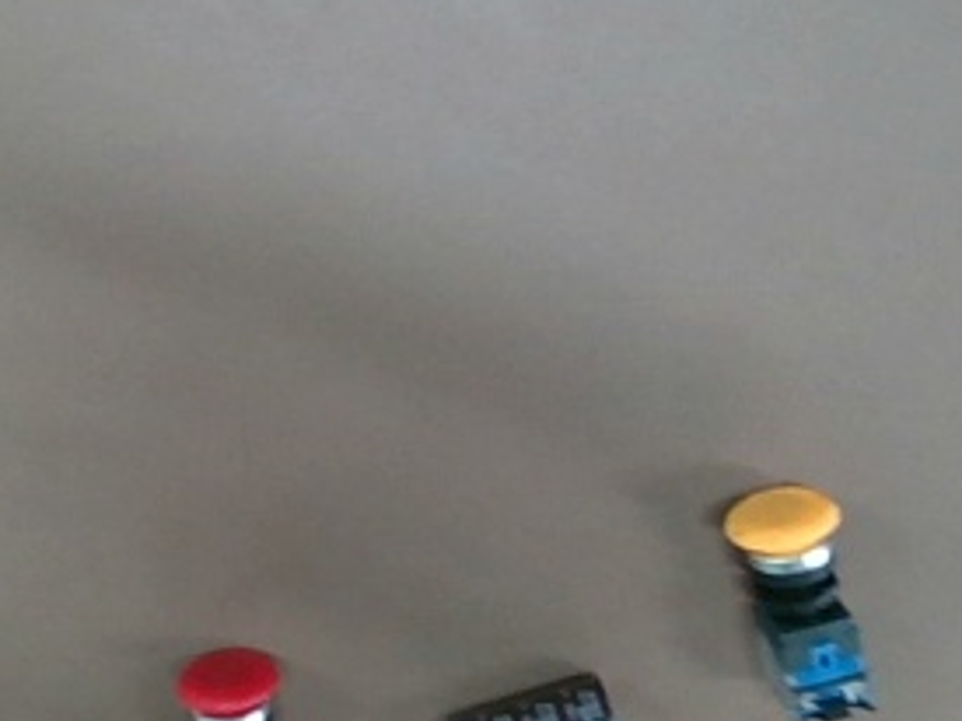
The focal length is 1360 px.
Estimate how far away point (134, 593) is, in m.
0.513
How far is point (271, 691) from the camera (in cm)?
49.2
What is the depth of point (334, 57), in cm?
48.0
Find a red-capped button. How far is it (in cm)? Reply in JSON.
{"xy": [229, 680], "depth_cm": 49.6}
